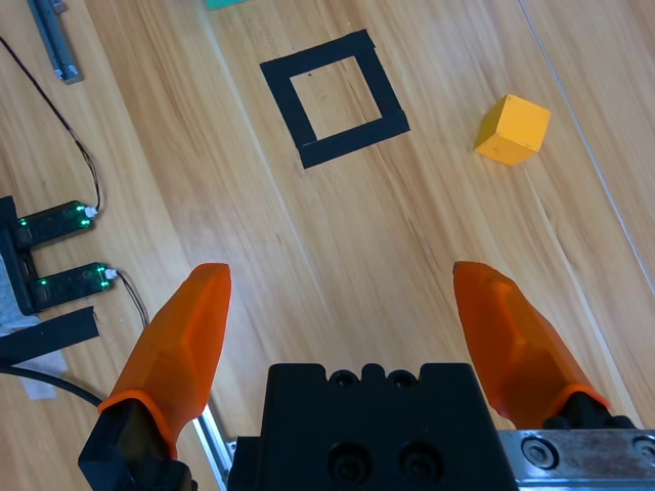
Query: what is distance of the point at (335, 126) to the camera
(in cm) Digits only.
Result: 35.1
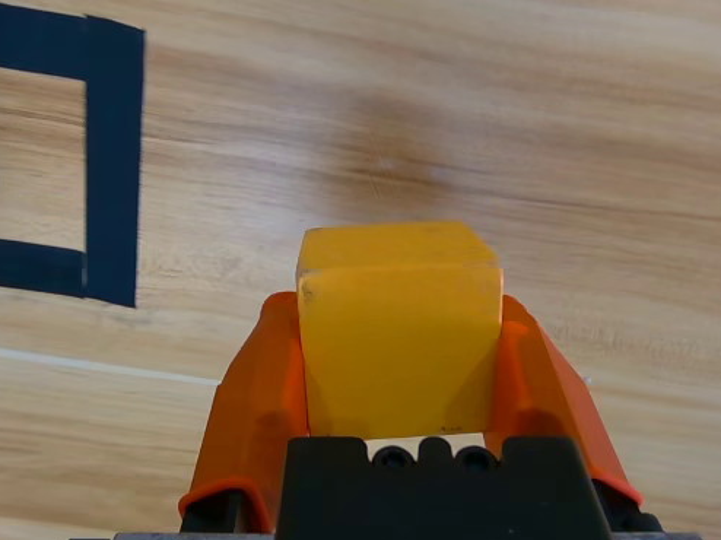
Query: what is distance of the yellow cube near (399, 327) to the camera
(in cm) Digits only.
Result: 11.5
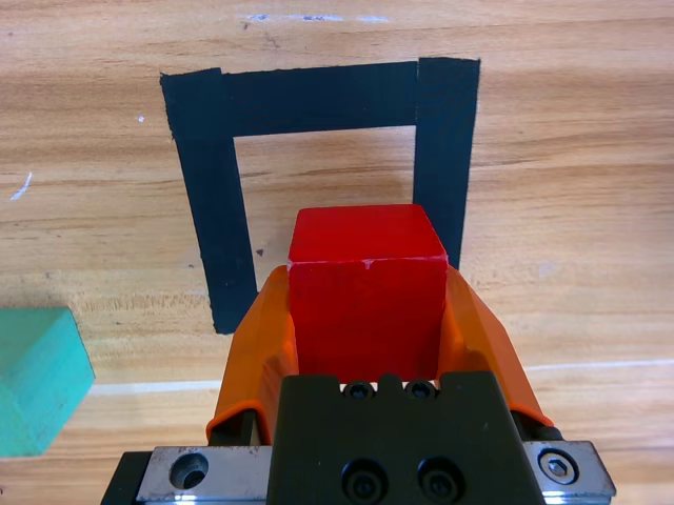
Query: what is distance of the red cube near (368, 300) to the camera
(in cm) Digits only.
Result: 10.9
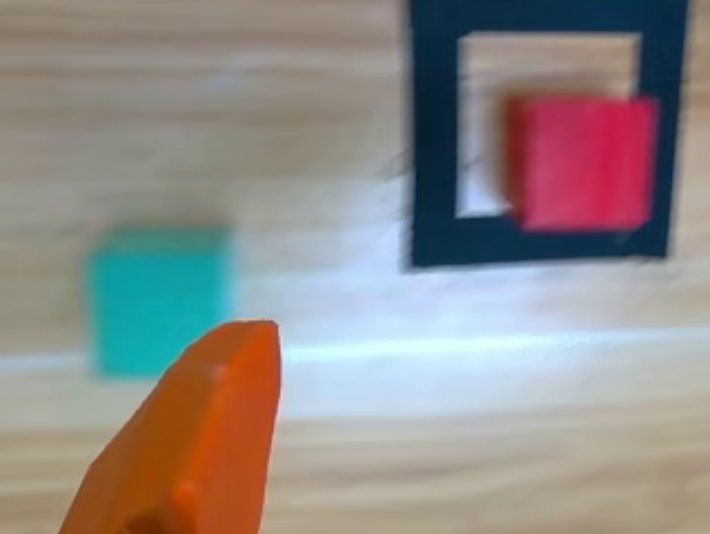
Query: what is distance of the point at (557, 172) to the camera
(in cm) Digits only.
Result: 27.2
